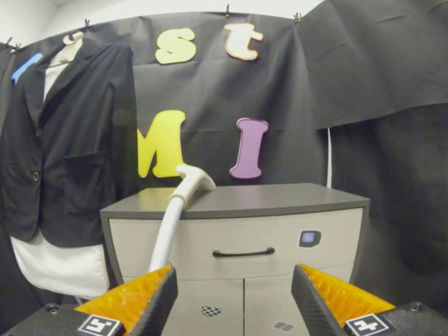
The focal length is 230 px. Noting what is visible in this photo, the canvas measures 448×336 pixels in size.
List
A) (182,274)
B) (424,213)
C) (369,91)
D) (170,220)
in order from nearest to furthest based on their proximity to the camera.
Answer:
(170,220)
(182,274)
(424,213)
(369,91)

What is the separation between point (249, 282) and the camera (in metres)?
0.392

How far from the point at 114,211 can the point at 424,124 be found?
81.5 centimetres

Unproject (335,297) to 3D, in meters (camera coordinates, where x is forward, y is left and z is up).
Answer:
(0.086, -0.055, -0.074)

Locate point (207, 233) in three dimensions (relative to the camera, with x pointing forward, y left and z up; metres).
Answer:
(0.385, 0.030, -0.130)

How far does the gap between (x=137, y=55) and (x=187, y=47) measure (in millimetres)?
256

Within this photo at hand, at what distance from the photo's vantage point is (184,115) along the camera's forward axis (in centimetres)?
97.6

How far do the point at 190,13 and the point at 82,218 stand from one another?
1.255 m

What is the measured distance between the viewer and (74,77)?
0.465m

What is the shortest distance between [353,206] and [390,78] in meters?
0.492

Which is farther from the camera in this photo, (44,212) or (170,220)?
(44,212)

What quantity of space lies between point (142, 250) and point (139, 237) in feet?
0.100

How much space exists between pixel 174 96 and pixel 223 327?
3.298 feet

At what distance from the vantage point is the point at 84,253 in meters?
0.432

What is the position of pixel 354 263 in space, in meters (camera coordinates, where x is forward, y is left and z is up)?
(0.399, -0.287, -0.239)

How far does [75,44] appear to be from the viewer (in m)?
0.486

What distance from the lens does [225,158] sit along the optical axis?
100.8cm

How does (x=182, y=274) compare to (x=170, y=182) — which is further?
(x=170, y=182)

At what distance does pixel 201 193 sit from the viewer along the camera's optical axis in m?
0.578

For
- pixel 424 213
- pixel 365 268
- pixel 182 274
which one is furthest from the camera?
pixel 365 268

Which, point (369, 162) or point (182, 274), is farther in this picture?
point (369, 162)

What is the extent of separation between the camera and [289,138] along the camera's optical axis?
40.06 inches

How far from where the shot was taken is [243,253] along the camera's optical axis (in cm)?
37.9
